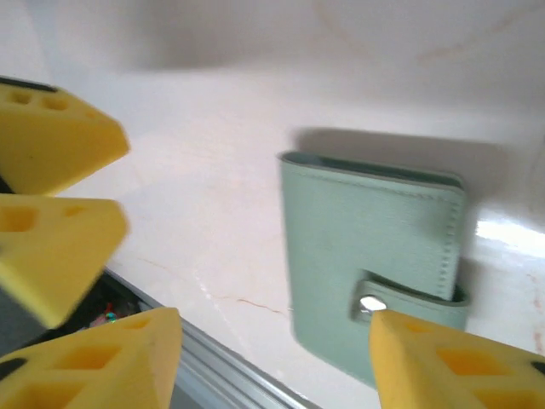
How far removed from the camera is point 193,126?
0.661 feet

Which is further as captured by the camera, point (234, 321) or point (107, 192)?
point (107, 192)

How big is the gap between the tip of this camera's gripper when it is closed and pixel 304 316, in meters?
0.087

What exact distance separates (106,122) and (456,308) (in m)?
0.154

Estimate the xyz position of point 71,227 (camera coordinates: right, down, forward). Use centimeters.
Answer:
(-5.8, 0.7, 9.7)

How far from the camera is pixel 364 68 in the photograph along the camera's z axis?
0.123m

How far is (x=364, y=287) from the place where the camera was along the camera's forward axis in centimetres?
13.5

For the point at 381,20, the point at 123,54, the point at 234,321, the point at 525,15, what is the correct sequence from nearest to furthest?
the point at 525,15
the point at 381,20
the point at 123,54
the point at 234,321

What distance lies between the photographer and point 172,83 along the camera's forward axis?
0.200 m

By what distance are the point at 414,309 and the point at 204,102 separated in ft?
0.480

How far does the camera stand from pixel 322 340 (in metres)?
0.170

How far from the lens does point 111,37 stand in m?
0.222

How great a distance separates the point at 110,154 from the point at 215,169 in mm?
65

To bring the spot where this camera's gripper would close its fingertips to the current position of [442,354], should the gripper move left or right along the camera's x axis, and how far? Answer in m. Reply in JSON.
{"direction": "right", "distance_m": 0.035}

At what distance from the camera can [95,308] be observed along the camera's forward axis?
1.421 feet

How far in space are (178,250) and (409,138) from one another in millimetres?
209

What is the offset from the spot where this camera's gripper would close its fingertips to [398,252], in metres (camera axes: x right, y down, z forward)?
(0.045, -0.016, 0.027)

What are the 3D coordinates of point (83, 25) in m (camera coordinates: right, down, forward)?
(-0.137, -0.130, 0.241)

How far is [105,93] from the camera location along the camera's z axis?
25.7 centimetres

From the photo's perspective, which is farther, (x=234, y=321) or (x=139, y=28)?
(x=234, y=321)

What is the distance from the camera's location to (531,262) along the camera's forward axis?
0.366 feet

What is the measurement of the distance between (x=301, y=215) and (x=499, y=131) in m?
0.078

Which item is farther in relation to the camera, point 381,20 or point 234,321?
point 234,321

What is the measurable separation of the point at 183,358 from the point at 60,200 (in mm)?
320

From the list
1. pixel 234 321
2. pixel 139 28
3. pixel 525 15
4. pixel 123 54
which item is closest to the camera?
pixel 525 15

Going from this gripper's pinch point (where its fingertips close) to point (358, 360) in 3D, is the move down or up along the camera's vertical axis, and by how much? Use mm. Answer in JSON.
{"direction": "down", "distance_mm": 39}

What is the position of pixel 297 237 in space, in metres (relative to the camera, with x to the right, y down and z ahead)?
(0.013, 0.015, 0.157)
